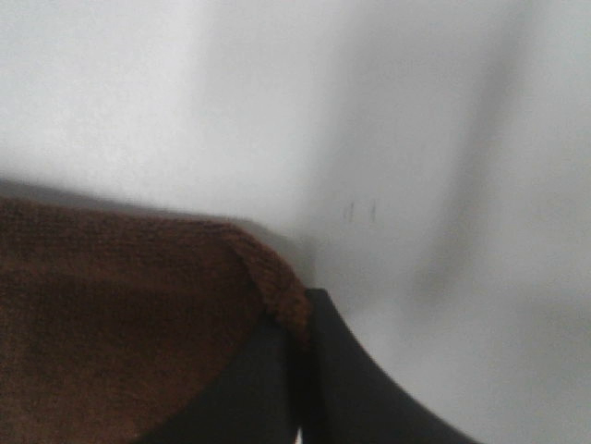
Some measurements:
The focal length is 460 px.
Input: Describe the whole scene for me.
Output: A piece of brown, towel-like fabric fills the lower left, with a dark, out-of-focus shape next to it at the bottom. The rest is a plain whitish-grey surface with soft shadows and two short faint marks.
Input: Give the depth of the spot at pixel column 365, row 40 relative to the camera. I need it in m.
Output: 0.124 meters
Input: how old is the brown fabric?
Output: Can't tell its age from the photo.
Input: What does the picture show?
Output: A blurry close-up of brown cloth, with a dark shape at the bottom, against a pale surface.
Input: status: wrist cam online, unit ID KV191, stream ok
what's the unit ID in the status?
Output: The unit ID is KV191.
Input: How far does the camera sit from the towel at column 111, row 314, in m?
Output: 0.121 meters
